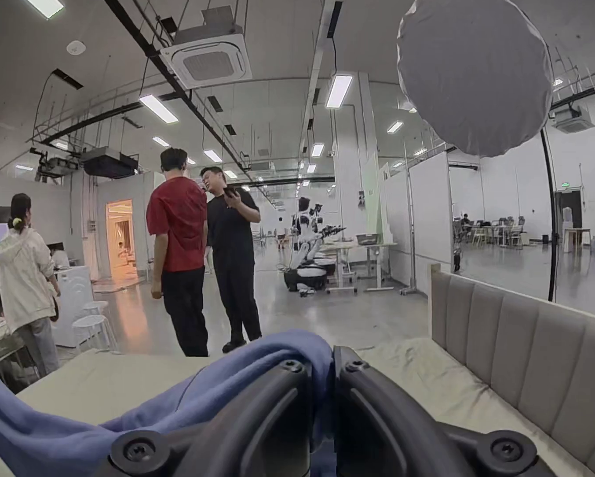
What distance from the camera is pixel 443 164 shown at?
7.603ft

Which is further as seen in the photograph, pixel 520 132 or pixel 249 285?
pixel 249 285

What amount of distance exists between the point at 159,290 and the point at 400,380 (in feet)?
4.60

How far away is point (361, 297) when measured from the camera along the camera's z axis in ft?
11.51

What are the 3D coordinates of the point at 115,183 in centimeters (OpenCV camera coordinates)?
(-576.2, -176.3, 648.6)

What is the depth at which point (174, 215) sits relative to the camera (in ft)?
4.69

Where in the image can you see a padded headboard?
(539,347)

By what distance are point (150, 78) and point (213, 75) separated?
3.55m

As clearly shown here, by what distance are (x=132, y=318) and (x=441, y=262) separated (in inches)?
170.97

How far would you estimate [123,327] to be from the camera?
2.79 meters

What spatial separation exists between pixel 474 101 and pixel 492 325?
3.035ft

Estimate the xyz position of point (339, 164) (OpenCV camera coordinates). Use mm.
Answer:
(1070, -1925, 6255)

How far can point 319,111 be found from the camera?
23.447 ft

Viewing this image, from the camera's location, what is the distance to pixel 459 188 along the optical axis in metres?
9.08

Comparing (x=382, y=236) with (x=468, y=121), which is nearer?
(x=468, y=121)

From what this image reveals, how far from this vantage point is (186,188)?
59.36 inches

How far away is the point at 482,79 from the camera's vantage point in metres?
0.70

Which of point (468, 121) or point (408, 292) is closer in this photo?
point (468, 121)
